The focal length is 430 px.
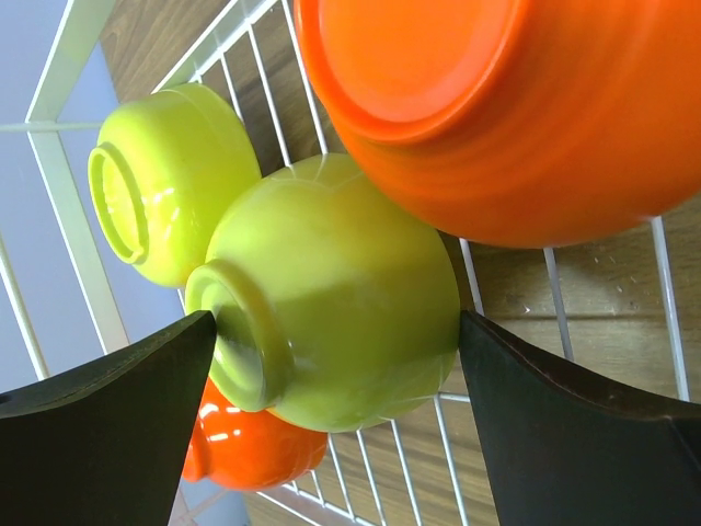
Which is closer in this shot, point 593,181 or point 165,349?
point 593,181

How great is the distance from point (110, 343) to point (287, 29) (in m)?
0.206

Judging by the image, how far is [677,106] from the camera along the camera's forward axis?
0.067m

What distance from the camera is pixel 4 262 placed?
216mm

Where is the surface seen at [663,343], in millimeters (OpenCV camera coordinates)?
(108, 26, 148)

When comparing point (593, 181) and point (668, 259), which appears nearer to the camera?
point (593, 181)

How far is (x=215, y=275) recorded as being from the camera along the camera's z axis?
13.6 cm

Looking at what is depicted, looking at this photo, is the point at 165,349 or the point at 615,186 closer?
the point at 615,186

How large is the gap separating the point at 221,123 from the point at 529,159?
0.162 m

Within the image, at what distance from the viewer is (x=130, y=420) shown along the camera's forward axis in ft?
0.311

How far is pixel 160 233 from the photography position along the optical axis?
19.3 cm

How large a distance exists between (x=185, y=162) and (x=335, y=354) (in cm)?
11.6

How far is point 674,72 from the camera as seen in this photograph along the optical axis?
0.064 metres

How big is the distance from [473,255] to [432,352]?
0.216 feet

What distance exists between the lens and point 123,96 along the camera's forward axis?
40.0 centimetres

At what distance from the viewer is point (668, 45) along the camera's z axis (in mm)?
62

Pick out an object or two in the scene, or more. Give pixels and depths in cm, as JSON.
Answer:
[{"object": "lime-green bowl", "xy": [340, 274], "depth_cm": 12.8}, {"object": "large red-orange bowl", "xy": [493, 110], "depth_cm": 6.9}]

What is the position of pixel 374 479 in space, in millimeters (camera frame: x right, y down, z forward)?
(14, 144, 290)
